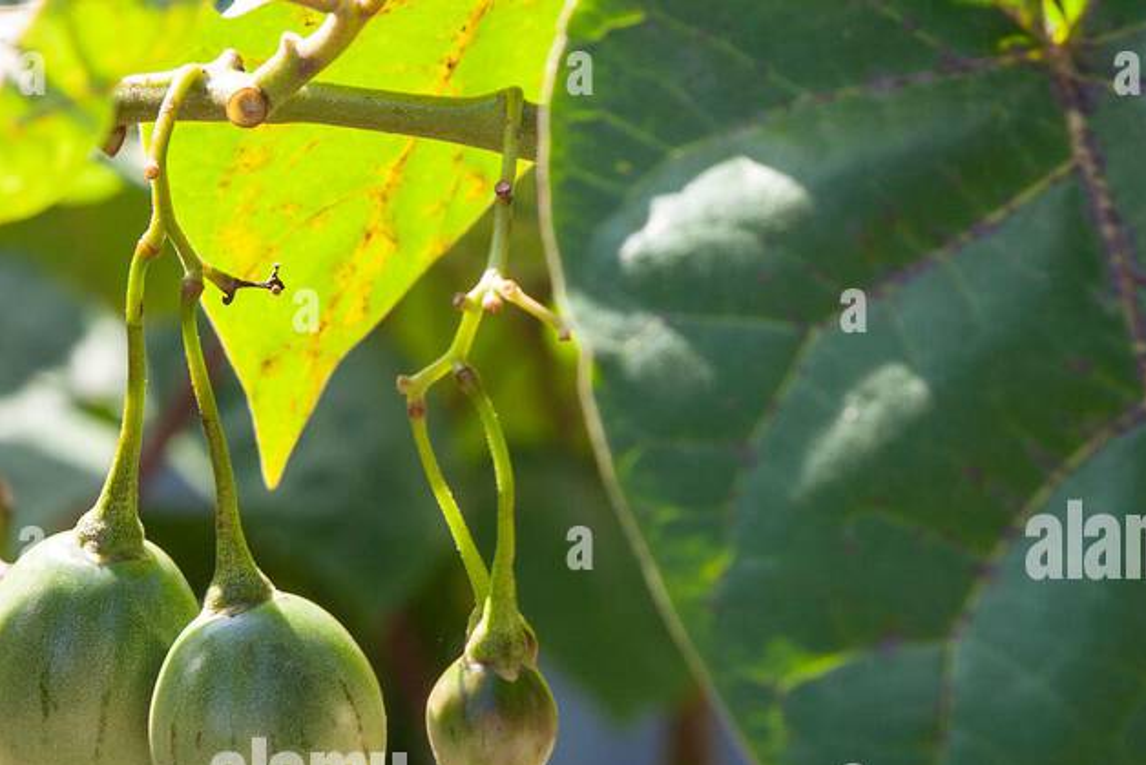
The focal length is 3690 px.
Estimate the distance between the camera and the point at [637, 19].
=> Roughly 53.3 cm
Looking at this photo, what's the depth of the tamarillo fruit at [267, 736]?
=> Roughly 57.6 cm
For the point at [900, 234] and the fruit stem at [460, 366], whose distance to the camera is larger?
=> The fruit stem at [460, 366]
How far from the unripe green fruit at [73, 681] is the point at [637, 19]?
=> Roughly 14.1 cm
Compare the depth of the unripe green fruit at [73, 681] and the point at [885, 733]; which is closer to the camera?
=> The point at [885, 733]
